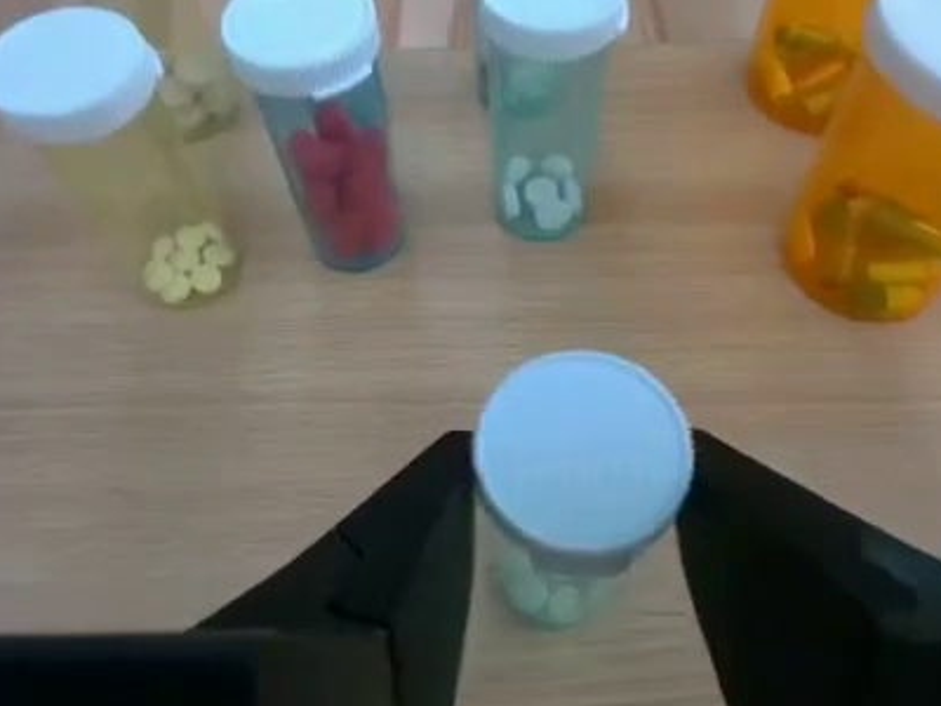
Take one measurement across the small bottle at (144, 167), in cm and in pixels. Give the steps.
Physical size ~ 6.5 cm
Edges: (23, 19), (236, 279)
Size in the image = sqrt((236 - 23)**2 + (279 - 19)**2) = 336 px
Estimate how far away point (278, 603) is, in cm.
6.1
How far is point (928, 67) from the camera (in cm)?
11.9
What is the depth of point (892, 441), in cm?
15.9
